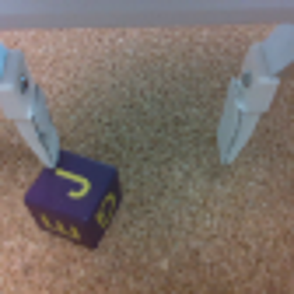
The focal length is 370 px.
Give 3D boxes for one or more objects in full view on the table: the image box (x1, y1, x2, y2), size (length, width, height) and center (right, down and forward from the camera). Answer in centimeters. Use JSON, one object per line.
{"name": "purple letter cube", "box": [24, 150, 122, 248], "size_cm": [3.6, 3.5, 3.5], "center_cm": [-3.6, 2.9, 19.7]}

